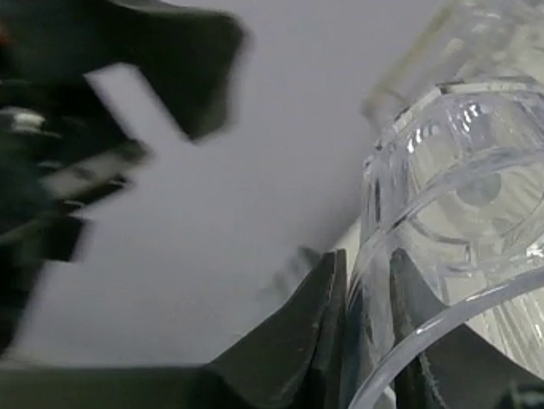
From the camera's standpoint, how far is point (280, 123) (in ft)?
2.345

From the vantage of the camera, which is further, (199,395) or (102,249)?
(102,249)

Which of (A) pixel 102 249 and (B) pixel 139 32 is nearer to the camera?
(B) pixel 139 32

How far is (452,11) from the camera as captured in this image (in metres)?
0.575

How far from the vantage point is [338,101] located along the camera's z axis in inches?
27.99

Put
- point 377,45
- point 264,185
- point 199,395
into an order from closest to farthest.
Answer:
1. point 199,395
2. point 377,45
3. point 264,185

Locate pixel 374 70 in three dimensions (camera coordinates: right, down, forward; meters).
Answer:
(0.116, -0.152, 0.699)

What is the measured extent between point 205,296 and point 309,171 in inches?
8.31

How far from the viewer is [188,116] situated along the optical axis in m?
0.272

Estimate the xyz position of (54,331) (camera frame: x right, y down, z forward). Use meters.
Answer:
(-0.257, 0.152, 0.806)

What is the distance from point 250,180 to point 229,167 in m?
0.030

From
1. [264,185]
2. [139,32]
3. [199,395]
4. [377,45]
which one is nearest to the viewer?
[199,395]

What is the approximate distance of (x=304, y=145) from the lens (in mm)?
732

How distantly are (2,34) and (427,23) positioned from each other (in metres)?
0.512

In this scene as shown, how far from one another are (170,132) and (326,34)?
0.200m

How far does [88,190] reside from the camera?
0.875 ft

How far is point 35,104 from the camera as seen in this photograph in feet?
0.904

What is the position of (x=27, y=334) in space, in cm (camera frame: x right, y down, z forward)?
(-28.7, 15.5, 80.4)

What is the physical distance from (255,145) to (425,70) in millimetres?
219

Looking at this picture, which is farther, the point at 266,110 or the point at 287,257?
the point at 287,257

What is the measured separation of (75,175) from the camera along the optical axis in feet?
0.878

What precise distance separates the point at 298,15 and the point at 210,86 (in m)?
0.438

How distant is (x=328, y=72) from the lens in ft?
2.271
